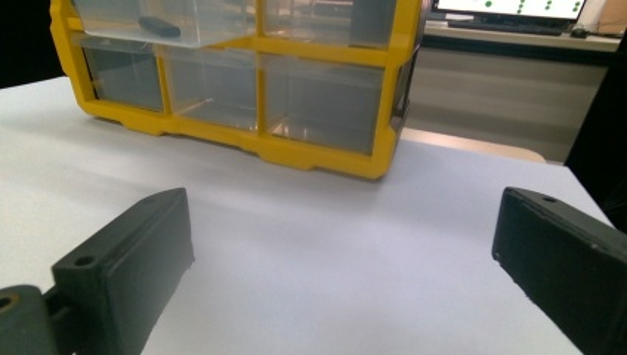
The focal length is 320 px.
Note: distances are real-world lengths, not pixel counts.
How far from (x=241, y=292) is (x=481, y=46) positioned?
135.1cm

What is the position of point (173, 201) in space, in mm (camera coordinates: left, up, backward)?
(36, -6, -82)

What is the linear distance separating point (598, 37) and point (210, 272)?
5.225 ft

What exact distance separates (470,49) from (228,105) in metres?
1.200

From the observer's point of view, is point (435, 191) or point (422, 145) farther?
point (422, 145)

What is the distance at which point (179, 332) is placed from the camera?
0.168 metres

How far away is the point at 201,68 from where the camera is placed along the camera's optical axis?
13.06 inches

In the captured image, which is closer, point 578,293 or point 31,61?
point 578,293

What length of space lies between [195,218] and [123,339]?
19.6cm

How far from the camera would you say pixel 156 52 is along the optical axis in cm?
32.7

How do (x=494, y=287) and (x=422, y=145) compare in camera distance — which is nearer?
(x=494, y=287)

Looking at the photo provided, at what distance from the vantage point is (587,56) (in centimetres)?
112.0

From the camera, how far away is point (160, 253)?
75mm

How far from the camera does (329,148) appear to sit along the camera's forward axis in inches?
12.36

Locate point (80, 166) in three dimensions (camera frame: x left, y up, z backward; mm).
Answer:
(223, 10, -307)

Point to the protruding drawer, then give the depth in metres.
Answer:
[158,18], 0.233 metres

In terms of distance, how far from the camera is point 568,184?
32.5cm

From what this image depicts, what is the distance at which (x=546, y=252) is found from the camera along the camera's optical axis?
7.4 centimetres
